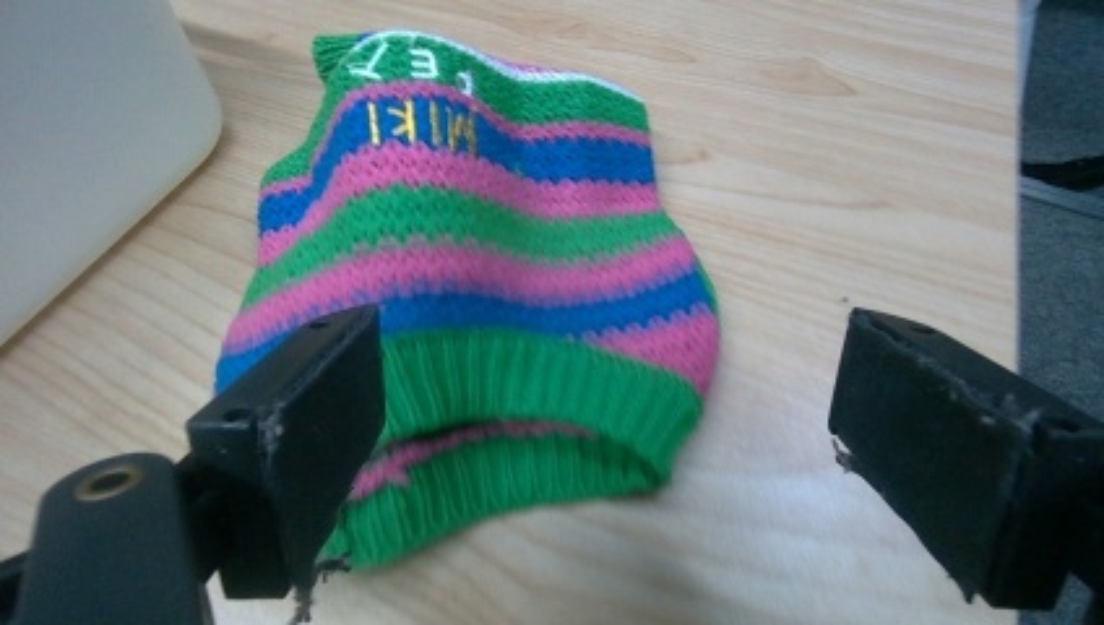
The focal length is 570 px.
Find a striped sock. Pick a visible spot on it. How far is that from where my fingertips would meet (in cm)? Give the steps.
Where the fingertips would meet: pixel (595, 345), depth ≈ 11.2 cm
Striped sock: pixel (483, 279), depth ≈ 14.8 cm
Ahead = object depth - fingertip depth = 14.8 - 11.2 = 3.6 cm
Right of the fingertips ≈ -2.7 cm
Down from the fingertips ≈ -1.5 cm
Total distance = sqrt(ahead^2 + right^2 + down^2) = sqrt(3.6^2 + (-2.7)^2 + (-1.5)^2) = 4.7 cm
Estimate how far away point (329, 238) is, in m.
0.148
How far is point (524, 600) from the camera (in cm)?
13.5
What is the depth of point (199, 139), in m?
0.211
